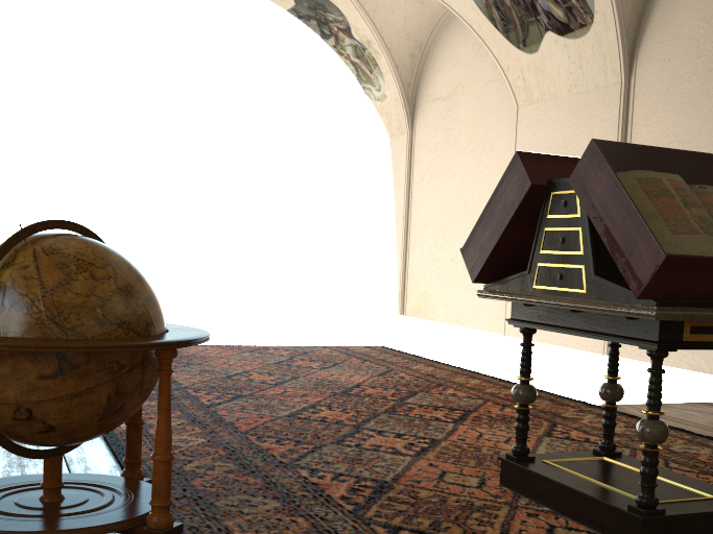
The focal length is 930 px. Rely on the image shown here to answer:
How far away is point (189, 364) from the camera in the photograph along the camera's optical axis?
10536 millimetres

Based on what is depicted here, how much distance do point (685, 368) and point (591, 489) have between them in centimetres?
851

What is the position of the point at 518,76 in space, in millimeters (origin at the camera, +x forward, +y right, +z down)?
(16566, 2892, -3394)

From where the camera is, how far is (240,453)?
19.8ft

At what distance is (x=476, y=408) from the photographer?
8262 millimetres

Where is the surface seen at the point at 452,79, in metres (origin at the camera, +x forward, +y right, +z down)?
(19.59, 2.03, -3.92)

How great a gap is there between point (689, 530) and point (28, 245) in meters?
3.25

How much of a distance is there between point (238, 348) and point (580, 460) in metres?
7.58

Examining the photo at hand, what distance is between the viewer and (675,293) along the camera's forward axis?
406 cm

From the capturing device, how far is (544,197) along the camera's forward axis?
4.92 meters

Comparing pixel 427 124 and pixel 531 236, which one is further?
pixel 427 124

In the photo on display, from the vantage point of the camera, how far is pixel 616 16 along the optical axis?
44.7ft

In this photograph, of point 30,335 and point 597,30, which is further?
point 597,30

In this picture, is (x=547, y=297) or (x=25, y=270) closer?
(x=25, y=270)

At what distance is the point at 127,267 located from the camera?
3.95 meters

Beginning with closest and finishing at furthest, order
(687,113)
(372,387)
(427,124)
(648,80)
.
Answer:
(372,387) < (687,113) < (648,80) < (427,124)

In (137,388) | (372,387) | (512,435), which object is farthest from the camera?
(372,387)

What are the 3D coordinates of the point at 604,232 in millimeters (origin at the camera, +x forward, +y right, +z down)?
(4257, 1156, -164)

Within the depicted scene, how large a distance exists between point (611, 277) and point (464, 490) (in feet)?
5.27

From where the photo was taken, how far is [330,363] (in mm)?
11201

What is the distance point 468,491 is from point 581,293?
1.43 metres

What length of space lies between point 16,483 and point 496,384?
21.2 ft

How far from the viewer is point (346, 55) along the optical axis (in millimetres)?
22017
